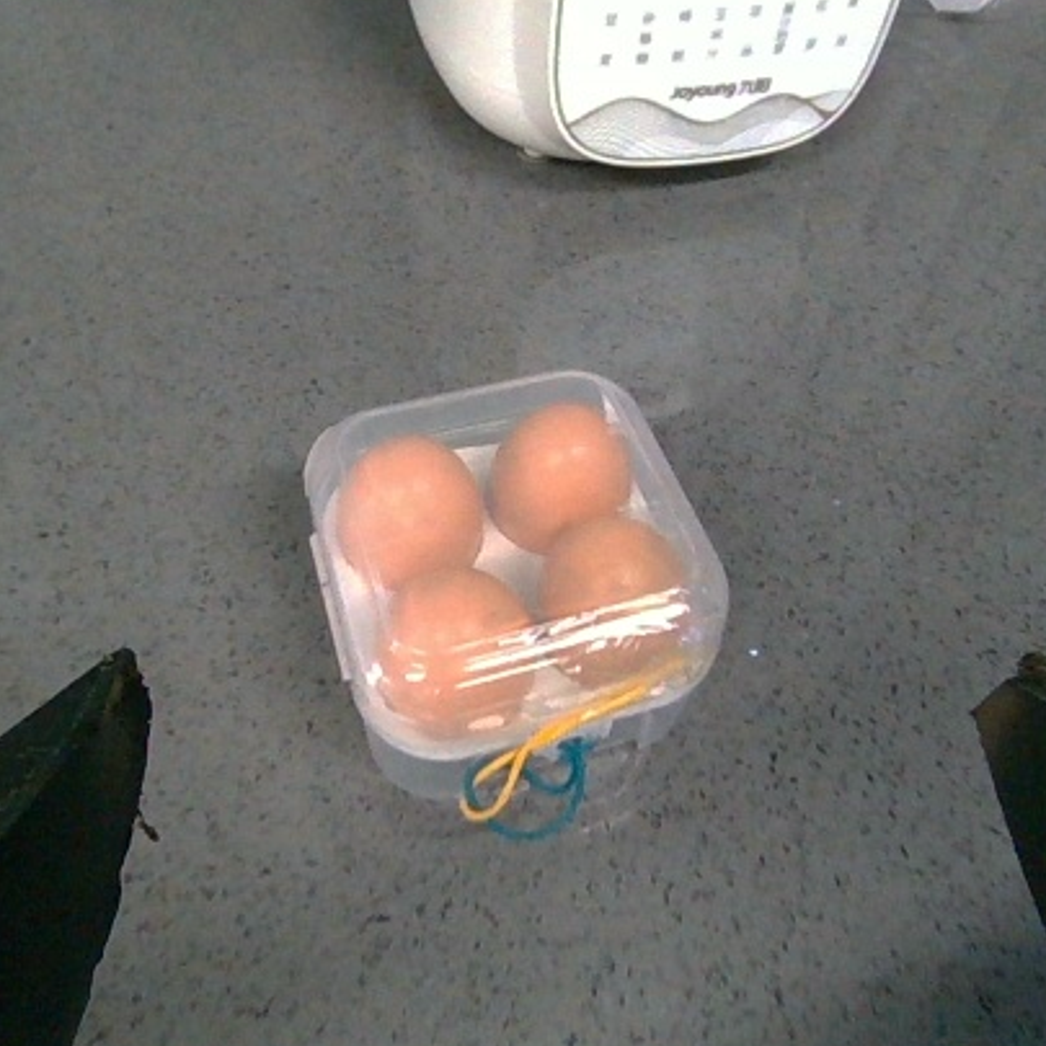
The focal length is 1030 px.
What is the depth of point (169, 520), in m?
0.339
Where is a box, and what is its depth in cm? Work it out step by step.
Pixel: (582, 628)
Edges: (330, 627), (698, 522)
Apparent span = sqrt((698 - 330)^2 + (627 - 522)^2) = 383 px
Physical span: about 9.9 cm
Depth = focal length * physical span / apparent span = 1030 * 9.9 / 383 = 26.6 cm
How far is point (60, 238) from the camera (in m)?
0.435
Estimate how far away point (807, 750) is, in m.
0.297
